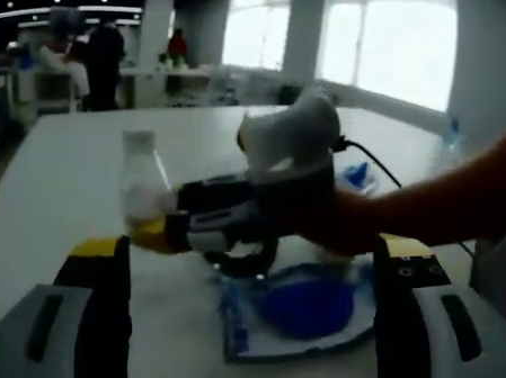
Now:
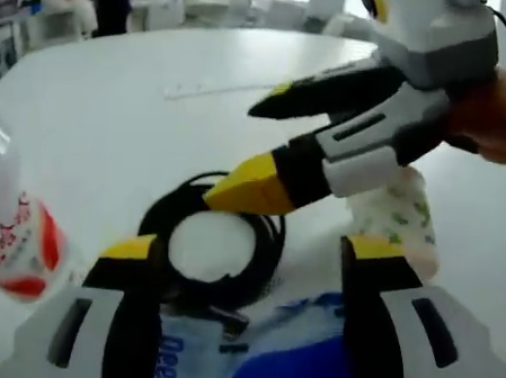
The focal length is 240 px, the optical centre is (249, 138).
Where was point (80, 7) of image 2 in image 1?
[75, 72]
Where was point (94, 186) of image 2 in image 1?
hidden
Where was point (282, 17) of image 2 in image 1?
[258, 88]
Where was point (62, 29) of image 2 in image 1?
[56, 91]
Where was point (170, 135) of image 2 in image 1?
hidden
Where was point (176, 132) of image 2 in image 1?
hidden
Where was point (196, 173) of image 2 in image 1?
hidden
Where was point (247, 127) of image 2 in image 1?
hidden
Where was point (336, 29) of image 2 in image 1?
hidden
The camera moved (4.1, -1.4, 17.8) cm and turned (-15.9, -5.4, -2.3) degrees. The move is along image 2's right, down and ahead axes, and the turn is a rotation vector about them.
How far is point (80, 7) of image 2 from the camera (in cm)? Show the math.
Match in image 1: (75, 72)
Lens distortion: too large to triangulate
Estimated depth ≈ 141.7 cm
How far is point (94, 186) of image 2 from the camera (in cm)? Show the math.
Match in image 1: hidden, so can't triangulate
Estimated depth ≈ 18.8 cm
